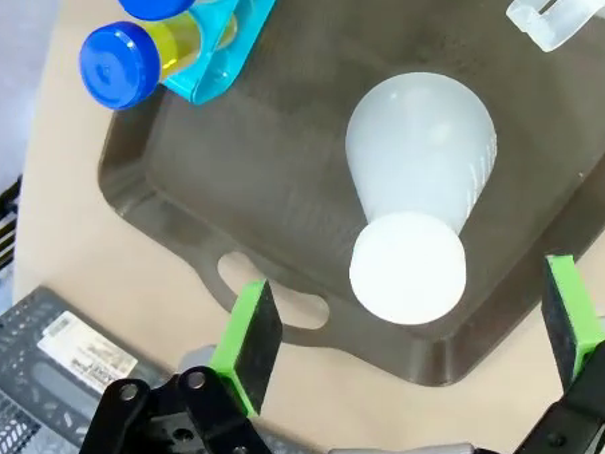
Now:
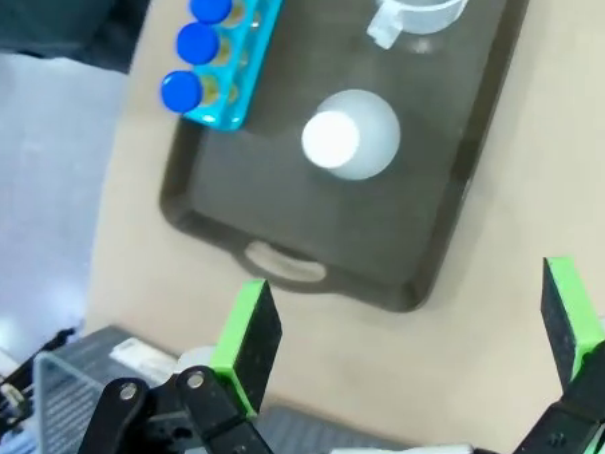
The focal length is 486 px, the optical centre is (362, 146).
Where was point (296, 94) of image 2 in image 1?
[336, 52]
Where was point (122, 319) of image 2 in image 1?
[54, 281]
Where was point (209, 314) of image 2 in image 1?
[164, 309]
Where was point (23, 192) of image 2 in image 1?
out of view
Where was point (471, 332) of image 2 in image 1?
[495, 399]
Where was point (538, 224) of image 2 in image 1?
out of view
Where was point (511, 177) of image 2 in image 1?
out of view
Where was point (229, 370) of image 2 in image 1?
on the gripper
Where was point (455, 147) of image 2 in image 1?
[565, 196]
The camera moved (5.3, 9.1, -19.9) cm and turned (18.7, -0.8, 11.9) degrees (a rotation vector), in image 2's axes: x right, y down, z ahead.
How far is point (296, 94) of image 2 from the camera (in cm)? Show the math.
In image 1: (336, 52)
Lens distortion: small
Corrected for the turn = (336, 52) rotated by (-18.7, 0.8, -11.9) degrees = (341, 218)
Disparity in y = 218 - 94 = 124 px
Pixels from centre = 218 - 146 = 72 px
Depth = (focal length * move down - pixels from centre * move ahead) / disparity = (486 * 9.1 - 72 * (-19.9)) / 124 = (4422.6 - (-1432.8)) / 124 = 5855.4 / 124 = 47.2 cm
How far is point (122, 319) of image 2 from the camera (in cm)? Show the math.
In image 1: (54, 281)
Lens distortion: too large to triangulate
Depth by eye: about 51.6 cm
